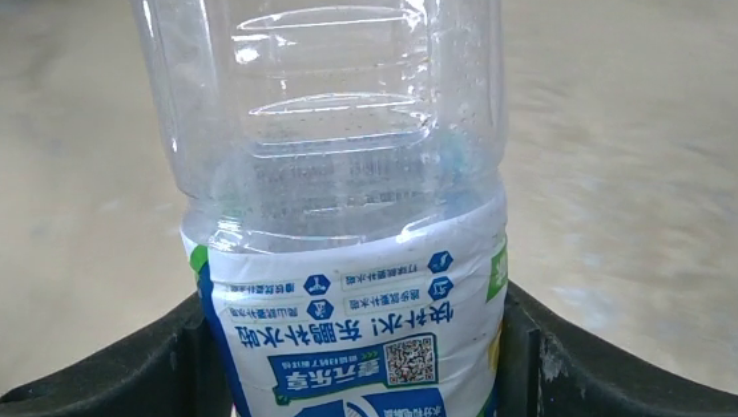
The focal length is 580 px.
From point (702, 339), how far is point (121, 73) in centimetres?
42.8

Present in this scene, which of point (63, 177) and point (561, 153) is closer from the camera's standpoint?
point (561, 153)

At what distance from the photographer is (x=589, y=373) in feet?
0.265

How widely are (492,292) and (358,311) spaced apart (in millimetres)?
26

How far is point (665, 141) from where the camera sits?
28.7 centimetres

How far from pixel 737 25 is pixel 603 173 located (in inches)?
3.65

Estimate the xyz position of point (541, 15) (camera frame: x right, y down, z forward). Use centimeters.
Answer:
(9.5, -10.6, 31.6)

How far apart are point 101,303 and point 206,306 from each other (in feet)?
1.278

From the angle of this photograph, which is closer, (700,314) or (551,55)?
(700,314)

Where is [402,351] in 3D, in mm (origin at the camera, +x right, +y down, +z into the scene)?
(6, 25, 101)

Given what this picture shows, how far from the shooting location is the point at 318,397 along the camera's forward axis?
0.102 m

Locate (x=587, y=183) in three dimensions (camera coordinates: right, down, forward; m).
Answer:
(0.114, -0.013, 0.301)

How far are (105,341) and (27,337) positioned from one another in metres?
0.094

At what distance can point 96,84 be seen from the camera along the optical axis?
0.459 metres

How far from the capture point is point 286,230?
3.88 inches

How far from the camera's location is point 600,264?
29.6cm

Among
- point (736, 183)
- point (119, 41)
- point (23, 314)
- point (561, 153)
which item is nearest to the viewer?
point (736, 183)

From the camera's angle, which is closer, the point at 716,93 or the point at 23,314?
the point at 716,93

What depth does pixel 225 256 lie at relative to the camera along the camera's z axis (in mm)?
97

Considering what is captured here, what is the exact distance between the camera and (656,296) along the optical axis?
0.933 feet

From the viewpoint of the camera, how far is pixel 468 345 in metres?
0.105

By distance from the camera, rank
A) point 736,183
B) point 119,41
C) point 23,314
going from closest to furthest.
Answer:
point 736,183 < point 119,41 < point 23,314

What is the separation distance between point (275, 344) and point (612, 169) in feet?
0.810
